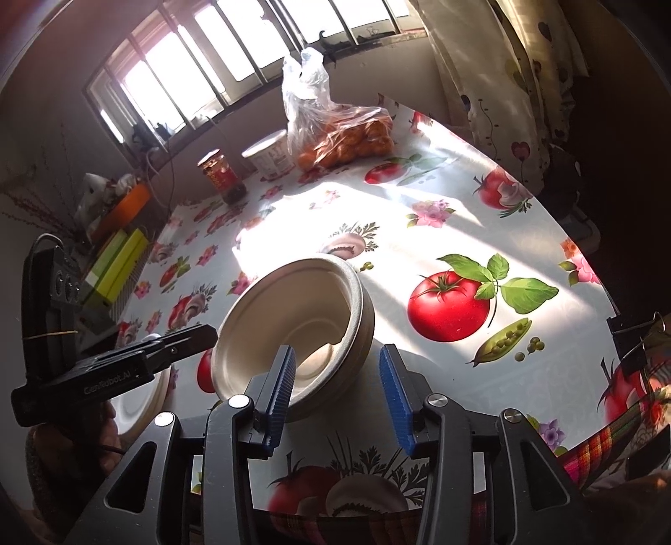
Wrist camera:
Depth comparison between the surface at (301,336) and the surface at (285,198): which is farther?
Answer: the surface at (285,198)
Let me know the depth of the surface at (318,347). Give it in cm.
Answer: approximately 20.0 centimetres
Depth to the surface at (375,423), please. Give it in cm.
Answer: approximately 16.1 centimetres
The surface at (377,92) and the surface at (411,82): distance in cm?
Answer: approximately 10.9 centimetres
